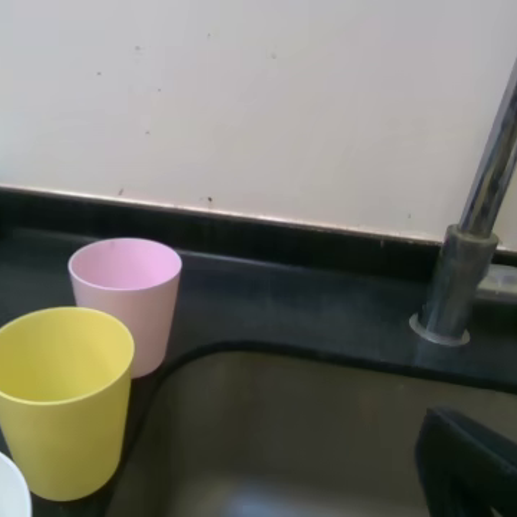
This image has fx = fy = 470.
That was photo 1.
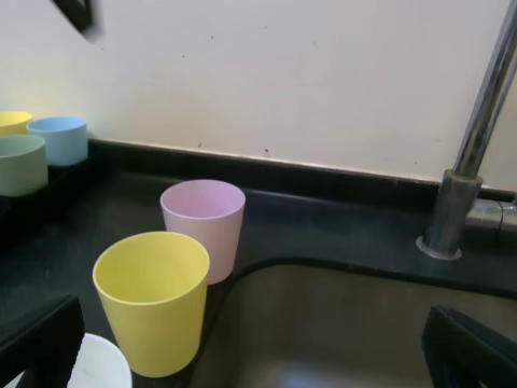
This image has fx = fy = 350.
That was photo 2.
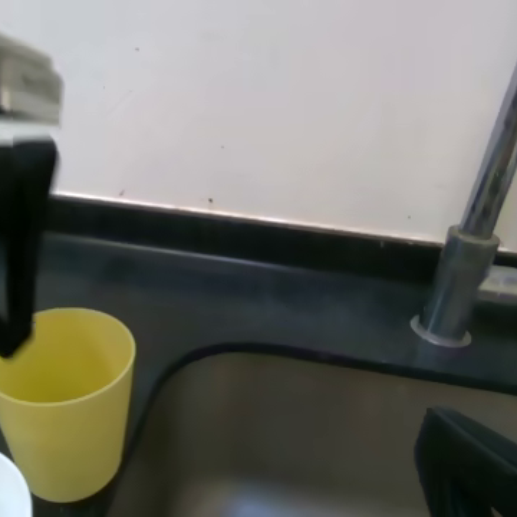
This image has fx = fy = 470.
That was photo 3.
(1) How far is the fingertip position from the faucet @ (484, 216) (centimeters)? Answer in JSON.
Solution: {"answer_cm": 32.6}
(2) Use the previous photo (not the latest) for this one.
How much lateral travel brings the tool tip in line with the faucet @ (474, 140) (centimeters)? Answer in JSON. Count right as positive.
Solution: {"right_cm": 20.4}
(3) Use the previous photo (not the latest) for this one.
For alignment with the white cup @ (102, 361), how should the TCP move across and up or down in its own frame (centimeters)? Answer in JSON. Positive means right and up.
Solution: {"right_cm": -7.7, "up_cm": -8.0}
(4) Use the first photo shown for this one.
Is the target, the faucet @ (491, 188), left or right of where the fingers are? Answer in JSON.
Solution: {"answer": "right"}
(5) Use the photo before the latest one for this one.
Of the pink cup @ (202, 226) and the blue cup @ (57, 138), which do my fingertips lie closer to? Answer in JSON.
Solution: {"answer": "pink cup"}
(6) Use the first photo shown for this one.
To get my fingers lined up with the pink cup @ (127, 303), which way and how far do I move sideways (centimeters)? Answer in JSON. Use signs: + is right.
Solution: {"right_cm": -4.6}
